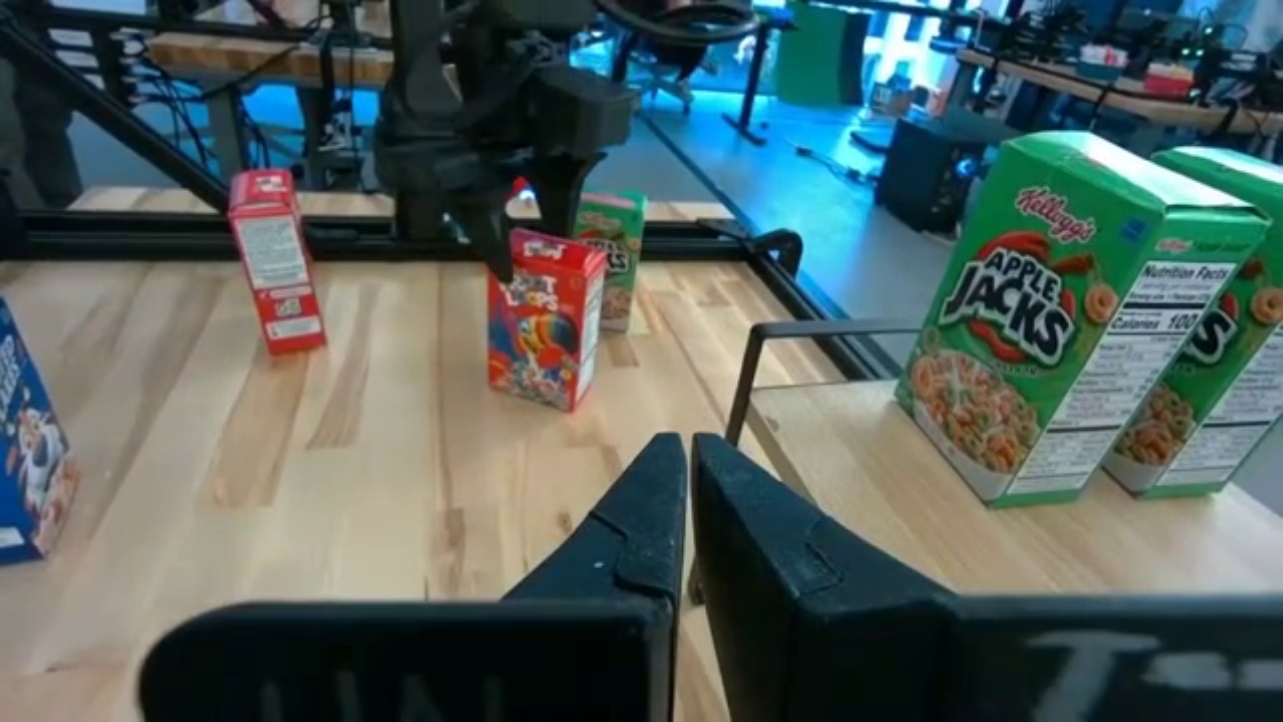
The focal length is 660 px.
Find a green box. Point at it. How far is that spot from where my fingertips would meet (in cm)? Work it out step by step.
Where the fingertips would meet: pixel (702, 471), depth ≈ 10.9 cm
Green box: pixel (1103, 251), depth ≈ 20.3 cm
Forward = object depth − fingertip depth = 20.3 − 10.9 = 9.4 cm
Right of the fingertips ≈ 13.5 cm
Down from the fingertips ≈ -5.2 cm
Distance = √(forward² + right² + down²) = √(9.4² + 13.5² + (-5.2)²) = 17.3 cm
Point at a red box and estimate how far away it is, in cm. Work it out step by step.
Location: (265, 217)
Edge pixels: (254, 171), (294, 350)
Apparent size = √((294 − 254)² + (350 − 171)²) = 183 px
True size ≈ 13.5 cm
Distance = focal length × true size / apparent size = 660 × 13.5 / 183 = 48.7 cm
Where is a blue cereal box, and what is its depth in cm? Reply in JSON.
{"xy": [43, 474], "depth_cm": 34.3}
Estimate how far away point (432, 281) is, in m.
0.645
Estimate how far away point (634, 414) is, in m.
0.509
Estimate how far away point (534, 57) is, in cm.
38.0
